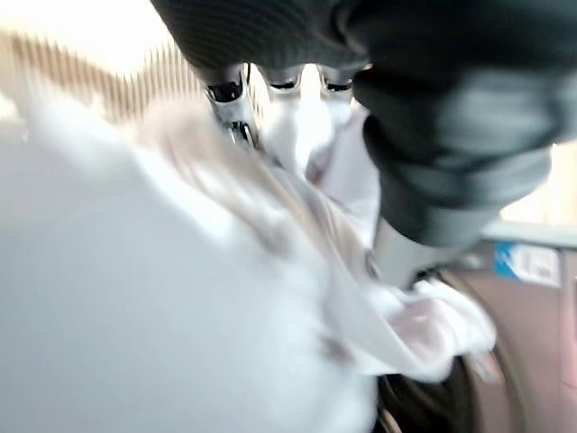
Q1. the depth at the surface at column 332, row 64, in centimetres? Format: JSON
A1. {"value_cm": 7.2}

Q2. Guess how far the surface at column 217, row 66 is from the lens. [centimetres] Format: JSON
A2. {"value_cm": 8.7}

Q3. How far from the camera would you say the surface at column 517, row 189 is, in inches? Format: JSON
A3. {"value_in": 2.6}

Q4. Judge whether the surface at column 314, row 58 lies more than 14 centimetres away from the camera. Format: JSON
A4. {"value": false}

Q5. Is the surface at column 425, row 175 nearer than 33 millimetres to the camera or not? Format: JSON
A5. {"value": false}

